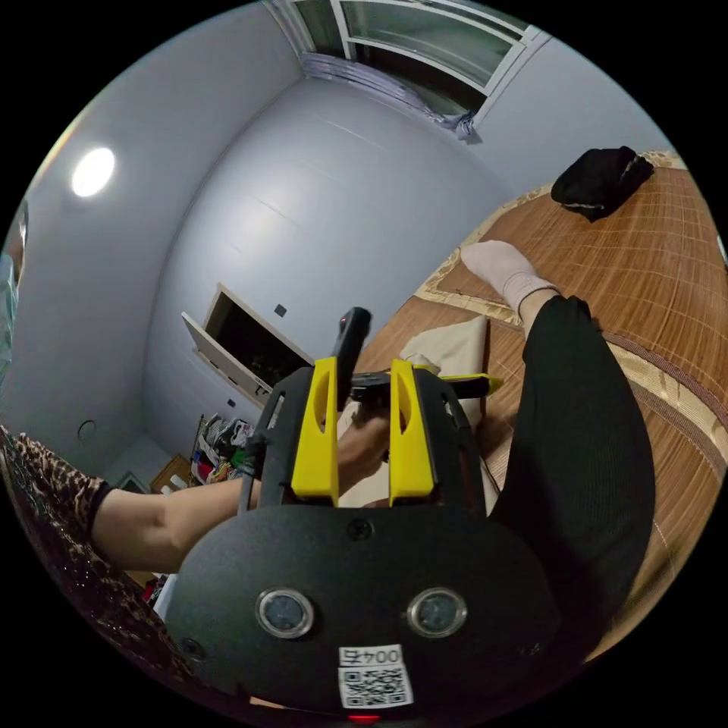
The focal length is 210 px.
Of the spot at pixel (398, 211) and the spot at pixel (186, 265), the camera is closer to the spot at pixel (398, 211).
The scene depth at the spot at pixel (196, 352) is 8 feet.
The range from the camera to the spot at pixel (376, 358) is 4 feet.
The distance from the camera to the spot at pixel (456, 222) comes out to 5 feet.
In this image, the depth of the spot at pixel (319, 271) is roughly 6 feet.
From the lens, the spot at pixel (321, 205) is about 5 feet away.
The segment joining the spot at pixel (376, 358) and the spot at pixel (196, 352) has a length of 9 feet.
